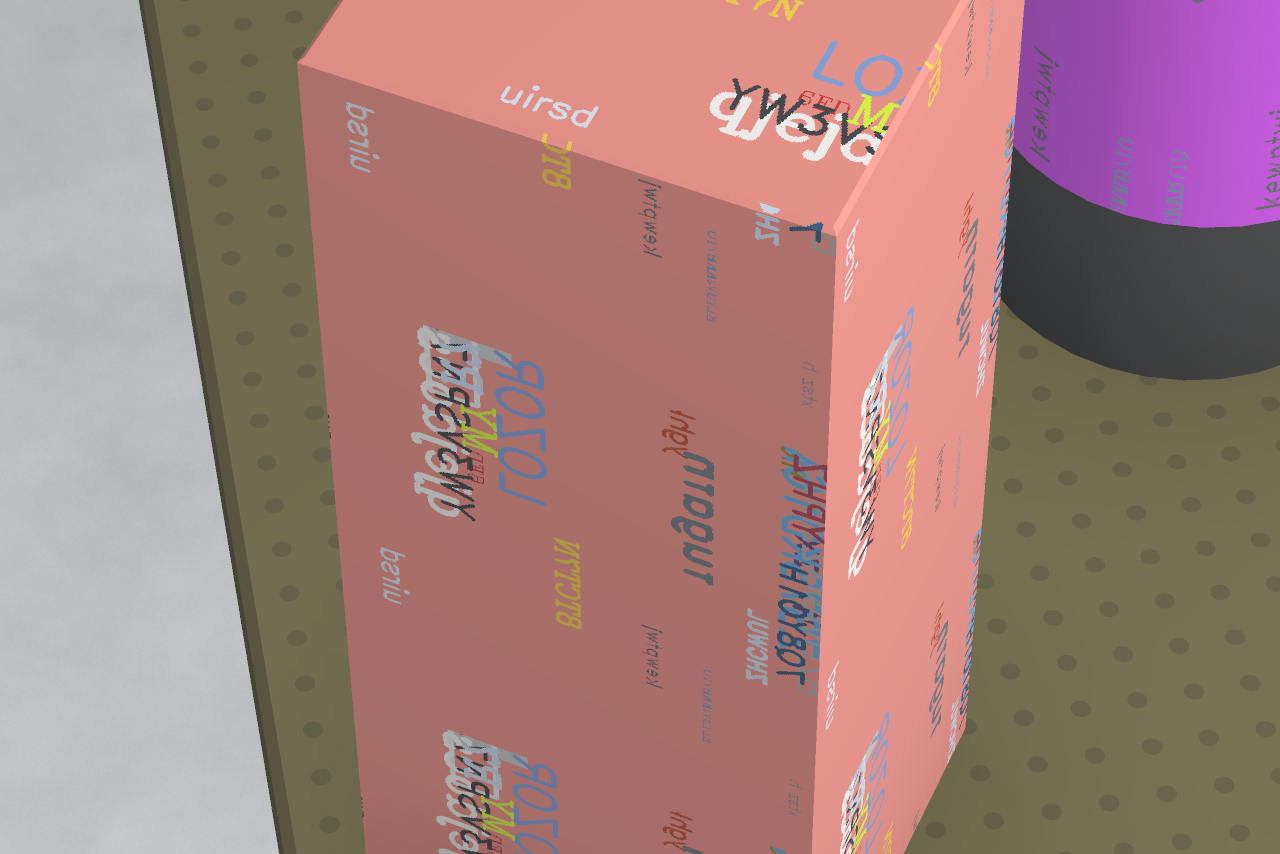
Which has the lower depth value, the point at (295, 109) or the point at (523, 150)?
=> point at (523, 150)
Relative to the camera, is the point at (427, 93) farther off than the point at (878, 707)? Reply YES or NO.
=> NO
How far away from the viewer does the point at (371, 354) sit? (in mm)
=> 651
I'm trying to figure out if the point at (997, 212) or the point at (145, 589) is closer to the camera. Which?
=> point at (997, 212)
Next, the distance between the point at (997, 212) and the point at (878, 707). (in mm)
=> 81
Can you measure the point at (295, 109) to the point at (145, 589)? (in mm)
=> 868
